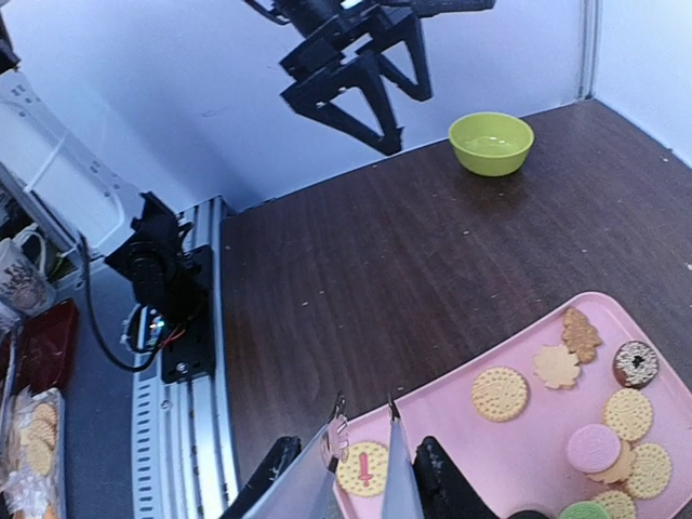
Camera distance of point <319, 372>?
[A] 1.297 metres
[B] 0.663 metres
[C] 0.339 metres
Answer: [C] 0.339 metres
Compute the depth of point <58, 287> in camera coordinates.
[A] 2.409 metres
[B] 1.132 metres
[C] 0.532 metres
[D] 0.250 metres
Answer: [C] 0.532 metres
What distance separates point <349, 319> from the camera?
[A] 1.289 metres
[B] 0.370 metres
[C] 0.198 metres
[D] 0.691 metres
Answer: [B] 0.370 metres
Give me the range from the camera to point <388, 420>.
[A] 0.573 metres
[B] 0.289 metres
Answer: [B] 0.289 metres
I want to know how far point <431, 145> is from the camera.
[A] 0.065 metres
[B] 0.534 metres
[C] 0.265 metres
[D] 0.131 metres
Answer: [B] 0.534 metres
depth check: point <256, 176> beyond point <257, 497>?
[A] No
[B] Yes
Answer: [B] Yes
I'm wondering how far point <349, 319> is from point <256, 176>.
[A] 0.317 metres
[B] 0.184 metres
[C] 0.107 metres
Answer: [A] 0.317 metres
